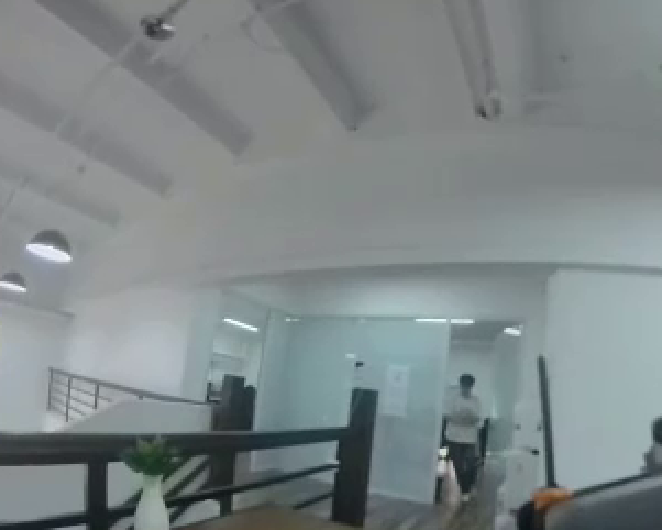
Is point (608, 155) or is point (471, 370) the farther one from the camera? Point (471, 370)
Depth estimate for point (236, 423), please. In centimetres, please. 291 cm
I want to know how far point (581, 401) is from the camera. In centimetres, please. 145 cm
In this photo, does point (284, 372) lie less than 1200 cm from the point the shot was taken from? (Y/N) Y
